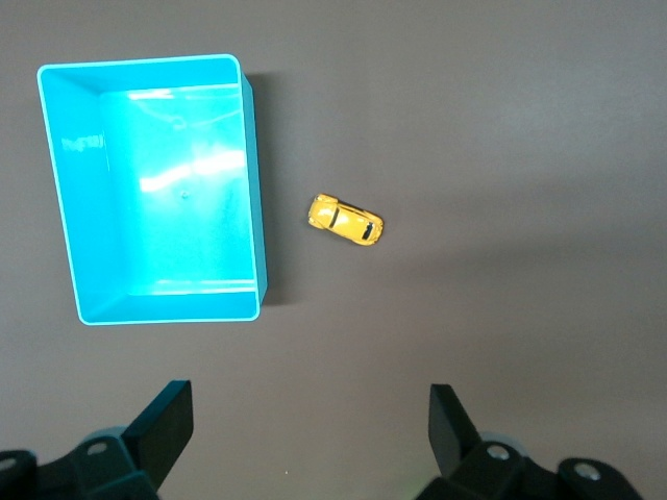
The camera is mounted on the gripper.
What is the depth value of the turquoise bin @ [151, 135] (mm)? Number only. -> 571
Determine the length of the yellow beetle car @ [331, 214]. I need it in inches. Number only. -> 4.2
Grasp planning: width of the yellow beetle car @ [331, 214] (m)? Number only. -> 0.044
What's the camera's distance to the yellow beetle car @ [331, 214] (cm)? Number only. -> 56.2
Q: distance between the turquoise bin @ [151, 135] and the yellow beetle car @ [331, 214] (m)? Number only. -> 0.281
